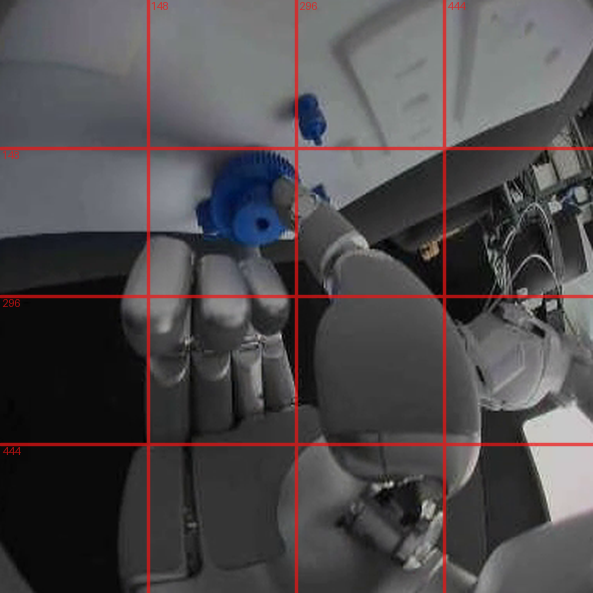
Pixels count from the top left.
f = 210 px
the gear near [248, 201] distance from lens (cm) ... 11
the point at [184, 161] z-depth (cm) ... 10
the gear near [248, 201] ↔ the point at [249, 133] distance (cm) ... 3
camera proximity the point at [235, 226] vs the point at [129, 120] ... point at [129, 120]
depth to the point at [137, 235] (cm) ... 14
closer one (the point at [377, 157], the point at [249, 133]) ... point at [249, 133]
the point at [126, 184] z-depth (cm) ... 9
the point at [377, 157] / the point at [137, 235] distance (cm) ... 21
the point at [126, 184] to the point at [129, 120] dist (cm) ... 4
